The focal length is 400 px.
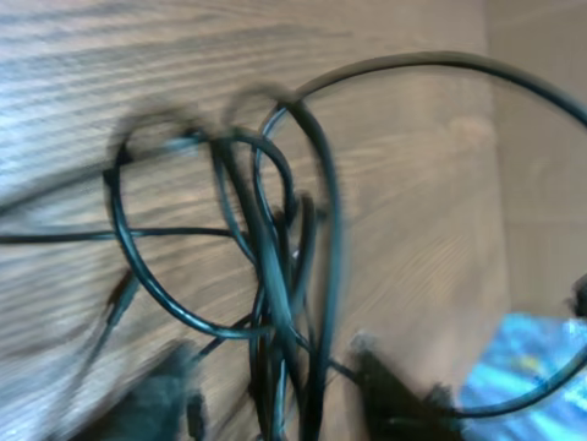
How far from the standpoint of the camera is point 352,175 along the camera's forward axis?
1.410ft

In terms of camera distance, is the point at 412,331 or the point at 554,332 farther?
the point at 554,332

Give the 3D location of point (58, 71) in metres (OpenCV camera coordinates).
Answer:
(-0.129, -0.082, 0.211)

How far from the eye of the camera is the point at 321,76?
38.8 cm

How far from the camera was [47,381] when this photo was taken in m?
0.206

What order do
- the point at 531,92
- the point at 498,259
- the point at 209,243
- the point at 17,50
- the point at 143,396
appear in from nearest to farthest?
1. the point at 143,396
2. the point at 17,50
3. the point at 209,243
4. the point at 531,92
5. the point at 498,259

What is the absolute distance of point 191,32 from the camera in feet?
0.907

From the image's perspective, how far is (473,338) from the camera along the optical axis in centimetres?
71.5

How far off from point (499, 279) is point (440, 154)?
376 mm

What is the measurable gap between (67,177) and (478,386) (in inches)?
36.16

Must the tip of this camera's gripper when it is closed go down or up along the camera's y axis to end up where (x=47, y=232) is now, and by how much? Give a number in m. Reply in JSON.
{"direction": "up", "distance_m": 0.028}

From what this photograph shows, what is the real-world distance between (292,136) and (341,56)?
12.3 cm

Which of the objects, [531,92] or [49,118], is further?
[531,92]

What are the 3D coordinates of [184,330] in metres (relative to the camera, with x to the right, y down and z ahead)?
(-0.076, 0.075, 0.270)

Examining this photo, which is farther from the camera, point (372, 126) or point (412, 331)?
point (412, 331)

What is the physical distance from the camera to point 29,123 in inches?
7.91

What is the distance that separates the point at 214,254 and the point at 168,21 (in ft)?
0.534

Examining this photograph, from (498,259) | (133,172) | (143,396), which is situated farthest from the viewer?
(498,259)

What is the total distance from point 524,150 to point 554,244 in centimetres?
19.9

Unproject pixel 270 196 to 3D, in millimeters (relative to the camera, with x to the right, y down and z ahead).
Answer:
(-19, -20, 333)

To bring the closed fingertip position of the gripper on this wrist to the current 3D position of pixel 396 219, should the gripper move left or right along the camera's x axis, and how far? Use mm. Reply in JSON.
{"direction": "right", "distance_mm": 134}

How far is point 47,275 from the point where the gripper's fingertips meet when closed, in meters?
0.169

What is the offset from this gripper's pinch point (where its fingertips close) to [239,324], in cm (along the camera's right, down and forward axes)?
(-3.8, 4.6, 21.2)

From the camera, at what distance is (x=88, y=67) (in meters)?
0.223

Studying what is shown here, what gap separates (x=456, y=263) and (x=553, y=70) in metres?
0.413

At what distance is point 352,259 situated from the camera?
42.7 centimetres

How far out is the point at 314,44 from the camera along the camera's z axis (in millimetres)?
382
